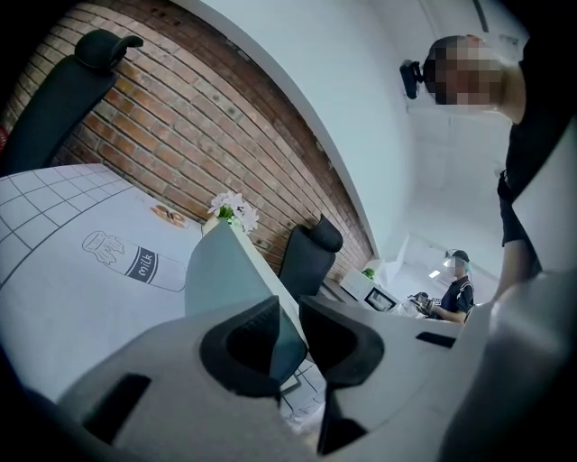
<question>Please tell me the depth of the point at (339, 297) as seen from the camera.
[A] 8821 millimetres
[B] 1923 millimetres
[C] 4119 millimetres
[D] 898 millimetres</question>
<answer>[D] 898 millimetres</answer>
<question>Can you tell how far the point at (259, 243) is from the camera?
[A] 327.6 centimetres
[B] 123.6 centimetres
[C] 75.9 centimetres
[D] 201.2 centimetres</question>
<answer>[C] 75.9 centimetres</answer>
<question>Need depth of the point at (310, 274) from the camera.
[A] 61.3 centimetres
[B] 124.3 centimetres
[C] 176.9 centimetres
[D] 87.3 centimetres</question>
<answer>[D] 87.3 centimetres</answer>
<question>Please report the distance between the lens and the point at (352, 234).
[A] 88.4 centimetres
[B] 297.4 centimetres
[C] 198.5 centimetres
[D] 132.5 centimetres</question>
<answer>[D] 132.5 centimetres</answer>
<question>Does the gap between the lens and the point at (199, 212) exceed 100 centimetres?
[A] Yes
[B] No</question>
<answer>[B] No</answer>
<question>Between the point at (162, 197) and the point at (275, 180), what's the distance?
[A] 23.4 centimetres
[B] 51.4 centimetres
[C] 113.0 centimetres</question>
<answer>[B] 51.4 centimetres</answer>
